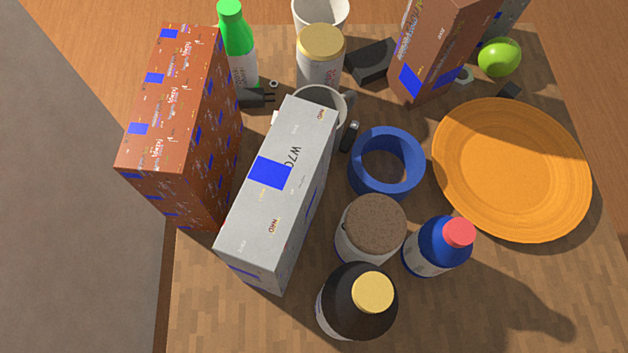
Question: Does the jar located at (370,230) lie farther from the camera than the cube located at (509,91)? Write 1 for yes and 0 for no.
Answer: 0

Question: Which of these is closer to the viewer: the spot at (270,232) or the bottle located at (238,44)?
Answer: spot at (270,232)

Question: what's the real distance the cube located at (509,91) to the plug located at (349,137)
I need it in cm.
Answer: 27.1

